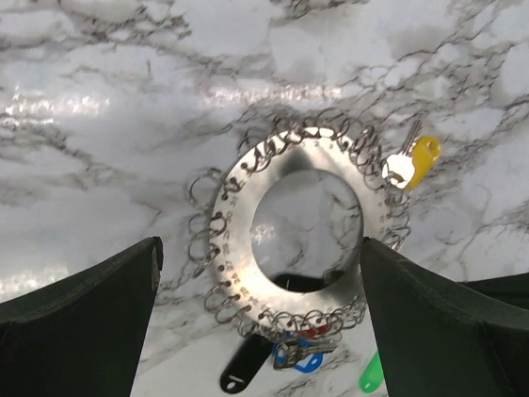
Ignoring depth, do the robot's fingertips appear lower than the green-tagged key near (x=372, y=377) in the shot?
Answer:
No.
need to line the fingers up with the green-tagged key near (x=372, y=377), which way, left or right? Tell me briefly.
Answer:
Right for the green-tagged key near (x=372, y=377).
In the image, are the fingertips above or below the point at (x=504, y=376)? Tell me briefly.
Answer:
In the image, the fingertips are above the point at (x=504, y=376).
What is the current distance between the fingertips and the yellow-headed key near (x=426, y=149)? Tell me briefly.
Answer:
It measures 19.4 cm.
